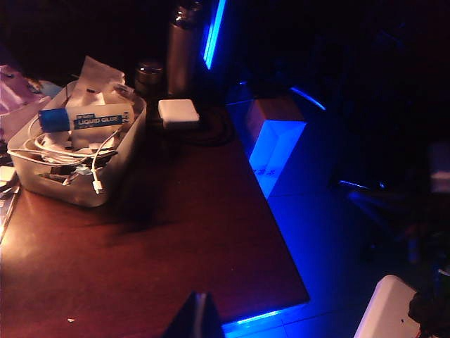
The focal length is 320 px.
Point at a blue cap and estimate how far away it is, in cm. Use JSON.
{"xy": [53, 120], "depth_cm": 52.0}
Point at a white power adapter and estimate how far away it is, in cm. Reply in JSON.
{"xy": [178, 114], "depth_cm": 70.9}
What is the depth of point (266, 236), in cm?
58.0
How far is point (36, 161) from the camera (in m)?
0.466
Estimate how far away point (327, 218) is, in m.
1.684
